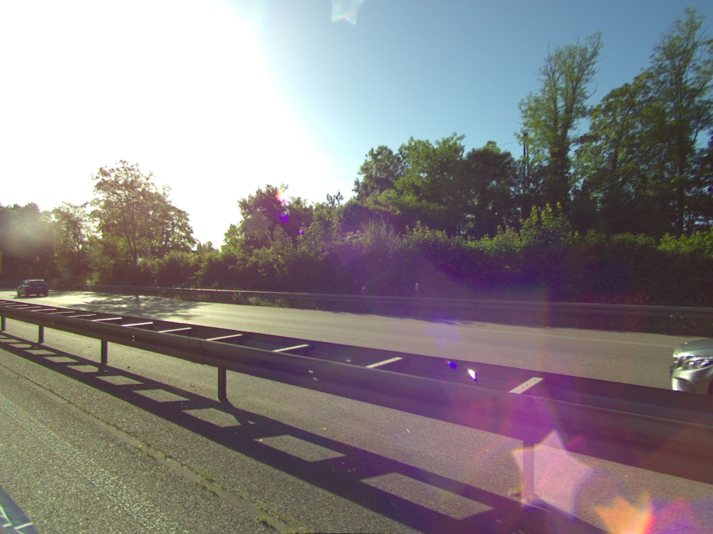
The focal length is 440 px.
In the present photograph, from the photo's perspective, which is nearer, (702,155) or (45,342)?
(45,342)

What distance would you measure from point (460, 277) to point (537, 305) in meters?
4.57

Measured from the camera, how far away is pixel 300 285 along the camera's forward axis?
85.9ft

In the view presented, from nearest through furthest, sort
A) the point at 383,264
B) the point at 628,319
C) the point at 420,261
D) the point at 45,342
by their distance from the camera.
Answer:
the point at 45,342, the point at 628,319, the point at 420,261, the point at 383,264

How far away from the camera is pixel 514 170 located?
40.8 metres

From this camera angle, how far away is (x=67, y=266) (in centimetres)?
6122

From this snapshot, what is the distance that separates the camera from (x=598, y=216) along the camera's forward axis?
98.8ft

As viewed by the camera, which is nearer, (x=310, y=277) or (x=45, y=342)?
(x=45, y=342)

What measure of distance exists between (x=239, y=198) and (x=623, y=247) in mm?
43556

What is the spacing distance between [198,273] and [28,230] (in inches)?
2572

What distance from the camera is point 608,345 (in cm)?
1098

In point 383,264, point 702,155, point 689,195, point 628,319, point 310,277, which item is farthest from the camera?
point 689,195

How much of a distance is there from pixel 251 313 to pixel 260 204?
28.7 m

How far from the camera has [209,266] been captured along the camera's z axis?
3391 cm

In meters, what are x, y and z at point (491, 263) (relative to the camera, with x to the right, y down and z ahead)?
(5.72, -0.13, 19.14)

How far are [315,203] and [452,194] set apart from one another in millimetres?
15134

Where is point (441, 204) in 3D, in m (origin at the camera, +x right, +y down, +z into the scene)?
(7.47, -5.36, 39.45)

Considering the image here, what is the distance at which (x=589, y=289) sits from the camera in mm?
16620

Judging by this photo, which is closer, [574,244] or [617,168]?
[574,244]

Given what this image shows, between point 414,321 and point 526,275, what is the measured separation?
5010 millimetres

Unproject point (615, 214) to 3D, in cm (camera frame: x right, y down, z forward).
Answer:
(1771, -353, 3115)

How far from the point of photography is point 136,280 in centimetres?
4367

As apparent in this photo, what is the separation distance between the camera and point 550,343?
1122cm
